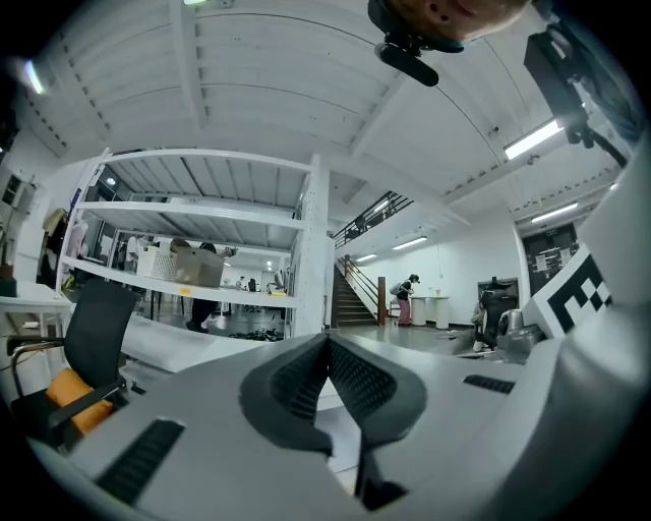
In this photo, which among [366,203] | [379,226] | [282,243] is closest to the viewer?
[282,243]

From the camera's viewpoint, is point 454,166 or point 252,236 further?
point 454,166

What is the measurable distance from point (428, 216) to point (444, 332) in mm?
2555

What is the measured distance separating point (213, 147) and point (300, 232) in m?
1.81

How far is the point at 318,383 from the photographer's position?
0.296ft

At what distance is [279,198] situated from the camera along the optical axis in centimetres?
128.3

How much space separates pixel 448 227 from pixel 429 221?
1.986 ft

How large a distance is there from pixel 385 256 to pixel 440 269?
81.74 inches

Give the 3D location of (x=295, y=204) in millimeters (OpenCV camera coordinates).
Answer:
(-280, -531, 1361)

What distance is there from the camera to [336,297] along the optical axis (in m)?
3.56

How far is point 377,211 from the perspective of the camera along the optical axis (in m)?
4.69

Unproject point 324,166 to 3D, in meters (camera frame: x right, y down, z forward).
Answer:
(-0.008, -1.037, 1.522)

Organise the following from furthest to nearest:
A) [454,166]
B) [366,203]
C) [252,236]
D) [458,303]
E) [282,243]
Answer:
[366,203] > [458,303] > [454,166] > [282,243] > [252,236]

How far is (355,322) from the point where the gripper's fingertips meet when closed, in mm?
3704

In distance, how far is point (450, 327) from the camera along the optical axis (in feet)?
9.38

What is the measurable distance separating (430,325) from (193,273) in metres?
4.54

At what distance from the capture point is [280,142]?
4.856 ft

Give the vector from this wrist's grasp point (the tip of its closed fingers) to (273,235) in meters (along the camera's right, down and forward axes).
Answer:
(-0.379, -0.234, 0.934)

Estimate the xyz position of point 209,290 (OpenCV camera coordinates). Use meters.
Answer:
(-0.548, 0.139, 0.614)

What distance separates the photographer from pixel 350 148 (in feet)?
5.57

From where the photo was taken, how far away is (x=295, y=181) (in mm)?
1057

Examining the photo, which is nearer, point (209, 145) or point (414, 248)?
point (209, 145)

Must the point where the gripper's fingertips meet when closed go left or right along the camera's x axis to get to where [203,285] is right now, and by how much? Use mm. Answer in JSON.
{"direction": "left", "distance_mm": 811}

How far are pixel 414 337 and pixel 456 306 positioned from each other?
61.21 inches

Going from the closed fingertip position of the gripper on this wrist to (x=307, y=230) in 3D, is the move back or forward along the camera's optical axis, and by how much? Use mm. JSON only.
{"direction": "forward", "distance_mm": 716}

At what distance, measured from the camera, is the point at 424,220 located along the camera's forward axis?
330.1 centimetres

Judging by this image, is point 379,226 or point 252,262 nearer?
point 379,226
